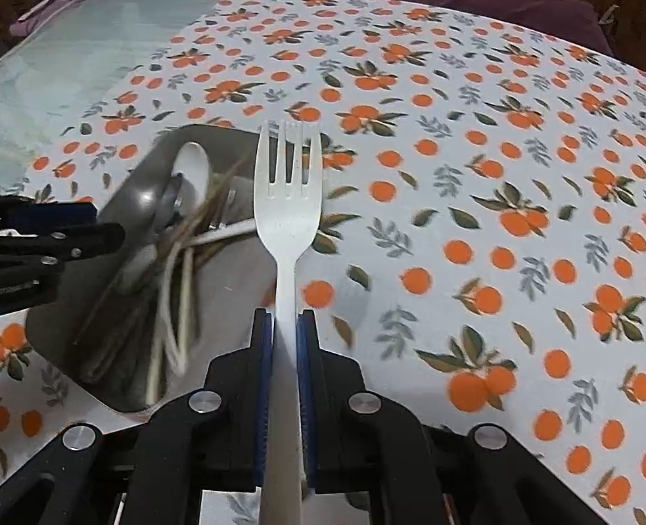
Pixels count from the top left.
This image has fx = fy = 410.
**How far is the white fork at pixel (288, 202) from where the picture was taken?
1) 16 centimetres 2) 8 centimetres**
1

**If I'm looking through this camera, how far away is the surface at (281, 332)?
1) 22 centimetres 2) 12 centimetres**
2

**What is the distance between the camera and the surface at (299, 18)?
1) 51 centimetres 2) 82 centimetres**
1

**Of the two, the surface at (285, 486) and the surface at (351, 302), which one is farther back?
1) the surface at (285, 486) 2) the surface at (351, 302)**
2

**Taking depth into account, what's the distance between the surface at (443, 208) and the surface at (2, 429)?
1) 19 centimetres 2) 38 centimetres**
2

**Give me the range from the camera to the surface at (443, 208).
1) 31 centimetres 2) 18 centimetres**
1

